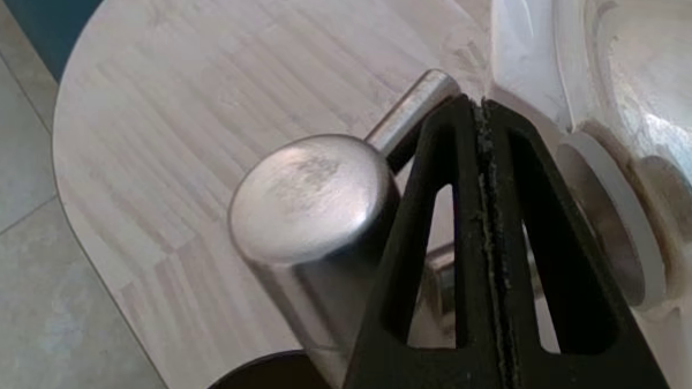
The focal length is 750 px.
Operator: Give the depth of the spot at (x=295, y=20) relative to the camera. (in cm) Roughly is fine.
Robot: 43
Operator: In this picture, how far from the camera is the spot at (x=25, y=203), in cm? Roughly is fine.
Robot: 111
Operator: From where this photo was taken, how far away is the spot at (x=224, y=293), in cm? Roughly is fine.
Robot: 37
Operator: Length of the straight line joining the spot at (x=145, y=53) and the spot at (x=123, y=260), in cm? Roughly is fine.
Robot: 13
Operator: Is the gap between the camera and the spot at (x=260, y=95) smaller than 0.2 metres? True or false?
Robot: False.
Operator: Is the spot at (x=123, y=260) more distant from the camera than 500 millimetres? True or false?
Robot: False.
